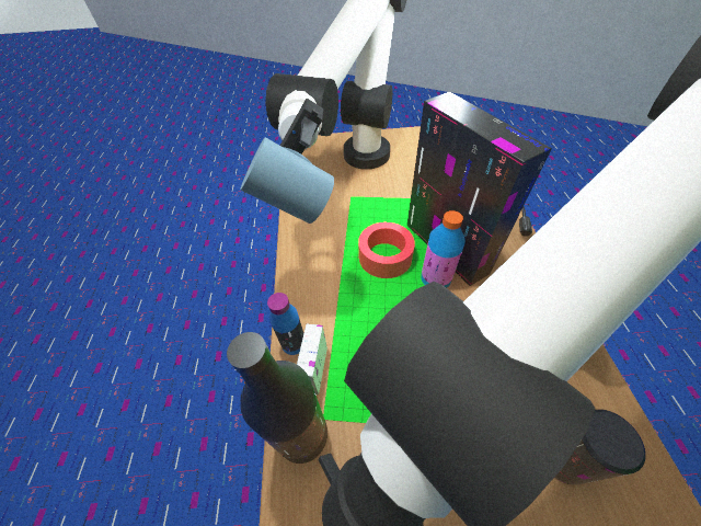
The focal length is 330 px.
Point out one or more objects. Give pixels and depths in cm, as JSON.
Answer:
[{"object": "mug", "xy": [288, 181], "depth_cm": 41.1}, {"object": "bottle", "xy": [444, 250], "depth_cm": 55.8}, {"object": "can", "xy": [605, 450], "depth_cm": 36.6}, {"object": "box", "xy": [472, 179], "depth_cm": 52.0}]

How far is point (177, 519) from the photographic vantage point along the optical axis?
3.283 ft

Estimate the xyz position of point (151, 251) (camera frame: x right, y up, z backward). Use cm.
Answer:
(-100.1, 5.8, -168.0)

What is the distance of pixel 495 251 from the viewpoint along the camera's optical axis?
1.954 ft

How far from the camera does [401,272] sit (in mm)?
665

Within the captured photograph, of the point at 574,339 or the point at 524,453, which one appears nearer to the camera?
the point at 524,453

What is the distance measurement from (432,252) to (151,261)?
1.540 m

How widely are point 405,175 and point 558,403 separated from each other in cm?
75.7

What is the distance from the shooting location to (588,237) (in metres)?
0.221

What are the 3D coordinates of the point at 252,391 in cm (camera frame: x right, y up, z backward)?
(-8.9, -11.6, -30.1)

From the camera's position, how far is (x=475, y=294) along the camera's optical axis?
0.243 metres

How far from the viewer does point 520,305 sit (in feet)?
0.698

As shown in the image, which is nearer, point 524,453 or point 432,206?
point 524,453

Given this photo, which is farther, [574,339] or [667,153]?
[667,153]

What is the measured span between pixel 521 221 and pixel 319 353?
0.530m

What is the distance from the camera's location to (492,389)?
18.5 cm

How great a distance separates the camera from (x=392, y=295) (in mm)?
644

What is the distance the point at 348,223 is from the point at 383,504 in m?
0.598
